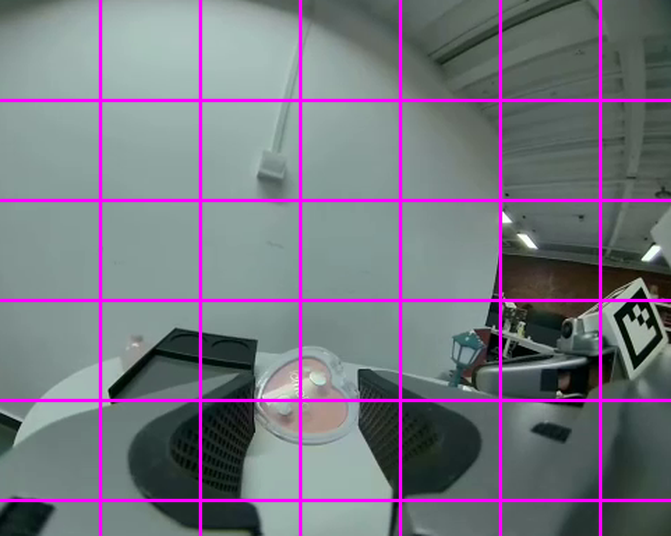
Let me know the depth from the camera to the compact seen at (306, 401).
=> Approx. 10.7 cm.
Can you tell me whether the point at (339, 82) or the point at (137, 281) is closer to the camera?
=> The point at (137, 281).
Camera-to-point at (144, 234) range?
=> Approx. 50.0 cm.
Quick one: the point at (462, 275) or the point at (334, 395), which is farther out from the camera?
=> The point at (462, 275).
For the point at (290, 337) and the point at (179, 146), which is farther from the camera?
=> The point at (290, 337).
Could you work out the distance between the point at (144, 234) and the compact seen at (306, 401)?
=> Approx. 72.6 cm.
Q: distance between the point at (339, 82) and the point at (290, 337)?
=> Approx. 113.4 cm.
